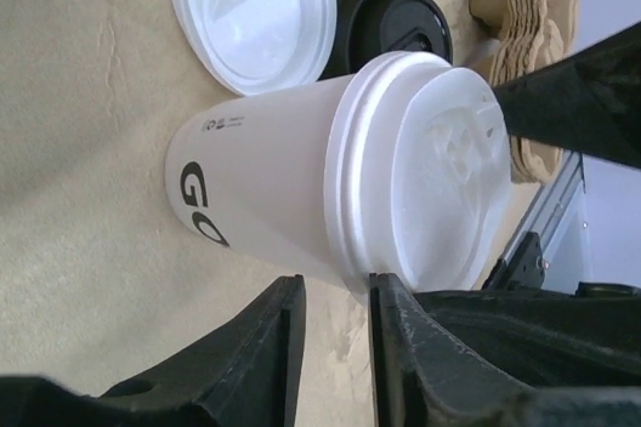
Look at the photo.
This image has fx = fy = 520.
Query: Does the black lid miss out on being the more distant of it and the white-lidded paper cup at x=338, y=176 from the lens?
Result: No
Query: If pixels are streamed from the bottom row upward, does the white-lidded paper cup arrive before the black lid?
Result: Yes
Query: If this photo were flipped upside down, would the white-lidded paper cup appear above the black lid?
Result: Yes
